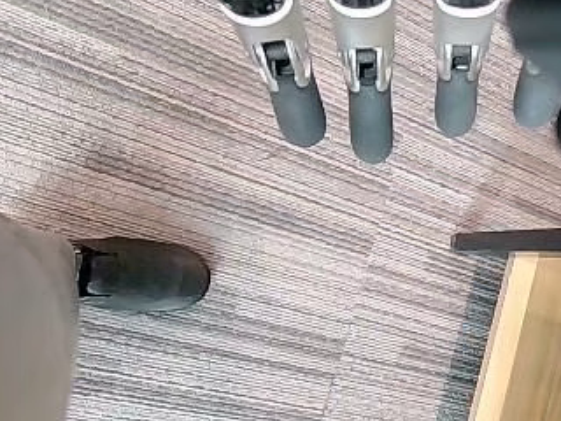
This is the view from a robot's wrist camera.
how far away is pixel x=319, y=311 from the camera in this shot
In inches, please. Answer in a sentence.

The z-distance from the camera to pixel x=319, y=311 is 22.5 inches.

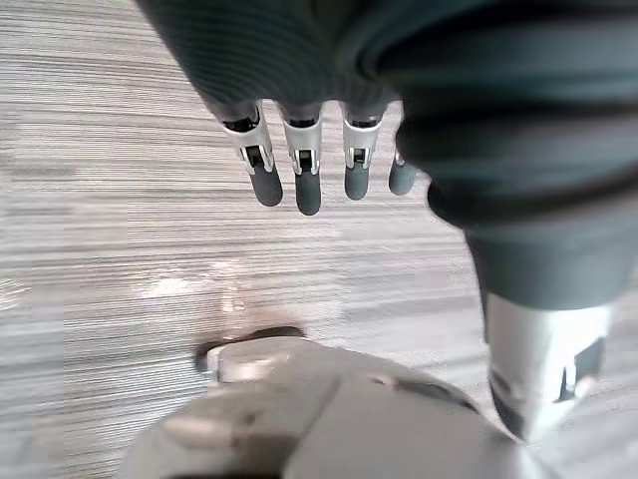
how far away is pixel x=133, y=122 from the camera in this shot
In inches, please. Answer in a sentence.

The z-distance from the camera to pixel x=133, y=122 is 20.3 inches.

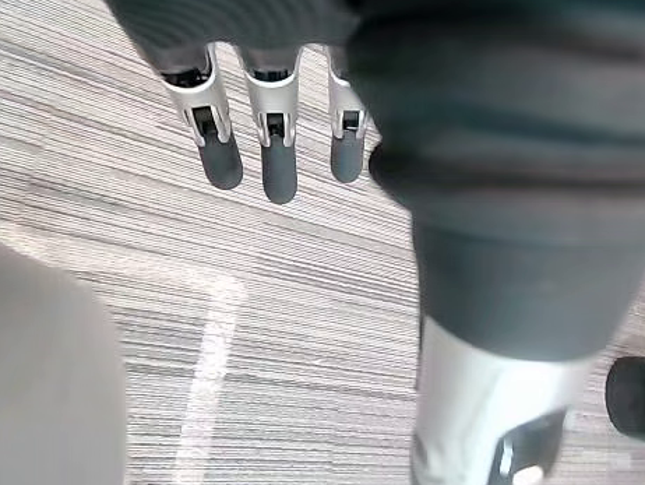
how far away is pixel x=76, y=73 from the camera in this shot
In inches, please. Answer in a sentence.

The z-distance from the camera to pixel x=76, y=73 is 19.0 inches.

